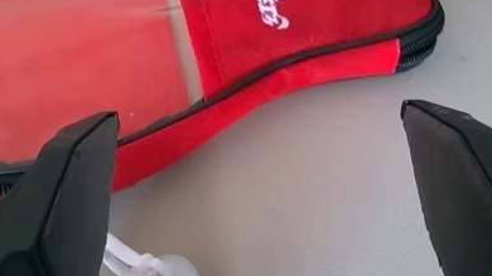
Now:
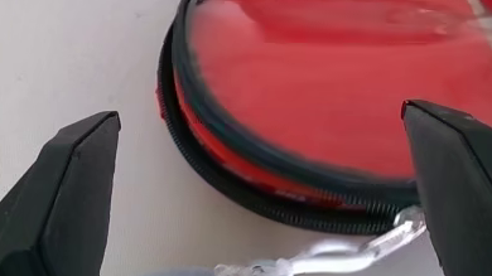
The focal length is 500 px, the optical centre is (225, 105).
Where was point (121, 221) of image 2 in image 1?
hidden
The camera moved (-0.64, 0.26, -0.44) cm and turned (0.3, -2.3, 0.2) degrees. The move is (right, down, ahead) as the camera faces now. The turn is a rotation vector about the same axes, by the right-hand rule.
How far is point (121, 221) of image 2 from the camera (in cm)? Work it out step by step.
In image 1: hidden, so can't triangulate
Depth ≈ 21.8 cm
